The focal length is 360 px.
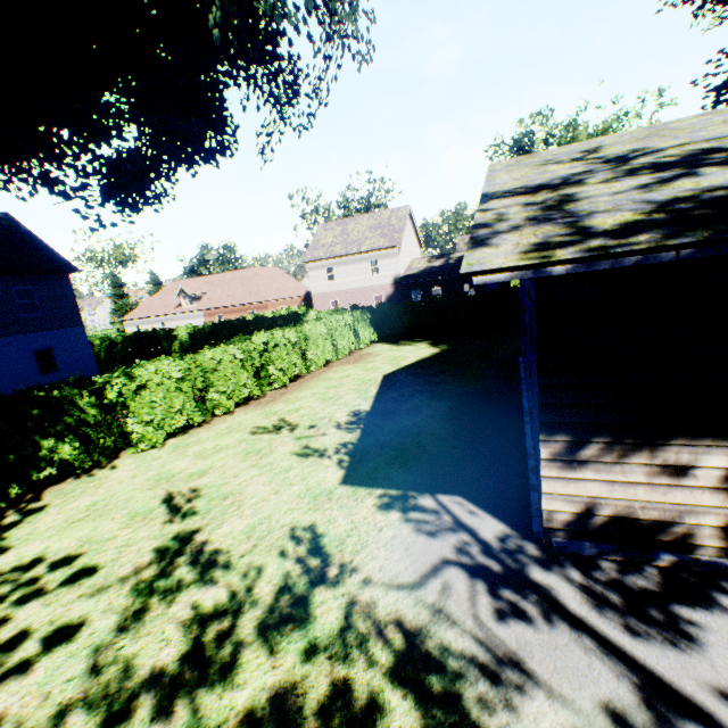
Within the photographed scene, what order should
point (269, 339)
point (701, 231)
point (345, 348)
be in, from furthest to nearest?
point (345, 348) > point (269, 339) > point (701, 231)

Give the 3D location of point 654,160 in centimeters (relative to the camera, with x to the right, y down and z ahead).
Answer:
(366, -256, 459)

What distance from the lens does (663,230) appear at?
8.71ft

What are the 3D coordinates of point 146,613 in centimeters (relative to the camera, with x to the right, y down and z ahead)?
(-271, 311, 453)

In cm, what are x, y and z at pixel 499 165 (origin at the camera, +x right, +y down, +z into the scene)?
(293, -428, 784)

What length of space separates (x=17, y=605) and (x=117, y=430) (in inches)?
205

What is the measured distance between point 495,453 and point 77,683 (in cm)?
678

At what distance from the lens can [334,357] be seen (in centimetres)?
1805

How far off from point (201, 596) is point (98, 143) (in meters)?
13.5

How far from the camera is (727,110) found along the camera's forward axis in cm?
644

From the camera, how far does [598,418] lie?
160 inches

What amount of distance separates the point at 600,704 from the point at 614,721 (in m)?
0.13

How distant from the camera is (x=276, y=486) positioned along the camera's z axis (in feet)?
23.5

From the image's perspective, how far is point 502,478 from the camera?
6.39 m

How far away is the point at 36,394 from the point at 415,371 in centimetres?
1149

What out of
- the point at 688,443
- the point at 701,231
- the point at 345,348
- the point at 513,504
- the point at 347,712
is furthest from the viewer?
the point at 345,348

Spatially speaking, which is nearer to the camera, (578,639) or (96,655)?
(578,639)

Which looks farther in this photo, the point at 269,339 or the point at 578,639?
the point at 269,339

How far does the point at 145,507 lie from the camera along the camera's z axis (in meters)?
7.04

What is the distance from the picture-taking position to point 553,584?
4160mm

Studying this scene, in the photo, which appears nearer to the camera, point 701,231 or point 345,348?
point 701,231

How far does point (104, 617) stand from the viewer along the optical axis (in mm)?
4566

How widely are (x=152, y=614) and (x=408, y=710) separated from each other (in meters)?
3.29
